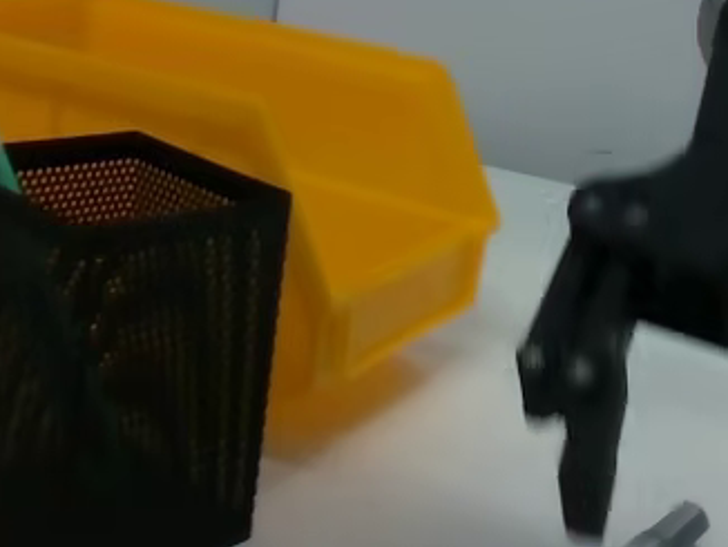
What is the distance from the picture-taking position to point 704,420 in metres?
0.539

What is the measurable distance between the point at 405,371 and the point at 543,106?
43.9cm

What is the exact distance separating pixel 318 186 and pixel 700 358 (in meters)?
0.186

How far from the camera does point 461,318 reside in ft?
2.001

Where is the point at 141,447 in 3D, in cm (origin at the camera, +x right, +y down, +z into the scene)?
(-5.8, 4.6, 36.2)

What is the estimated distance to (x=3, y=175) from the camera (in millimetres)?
370

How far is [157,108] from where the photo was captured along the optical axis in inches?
17.71

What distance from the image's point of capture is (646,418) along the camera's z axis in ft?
1.748

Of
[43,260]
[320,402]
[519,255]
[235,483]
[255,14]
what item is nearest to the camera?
[43,260]

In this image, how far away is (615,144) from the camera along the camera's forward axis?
94.1 centimetres

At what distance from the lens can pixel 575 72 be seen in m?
0.932

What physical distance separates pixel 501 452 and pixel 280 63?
0.190m

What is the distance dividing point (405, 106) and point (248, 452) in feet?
0.643

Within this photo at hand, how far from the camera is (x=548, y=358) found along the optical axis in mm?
307

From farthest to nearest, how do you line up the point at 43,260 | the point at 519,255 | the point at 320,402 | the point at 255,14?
the point at 255,14 > the point at 519,255 > the point at 320,402 > the point at 43,260

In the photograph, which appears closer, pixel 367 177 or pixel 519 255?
pixel 367 177

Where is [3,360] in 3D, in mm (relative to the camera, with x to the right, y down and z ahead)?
(-93, 22, 357)

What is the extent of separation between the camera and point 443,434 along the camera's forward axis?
0.497 meters

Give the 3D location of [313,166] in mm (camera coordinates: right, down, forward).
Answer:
(-21, -45, 571)

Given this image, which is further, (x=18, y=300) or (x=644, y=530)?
(x=644, y=530)

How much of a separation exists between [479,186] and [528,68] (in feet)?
1.365

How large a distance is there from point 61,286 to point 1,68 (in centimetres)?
17.5

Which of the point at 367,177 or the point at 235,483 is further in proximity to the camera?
the point at 367,177
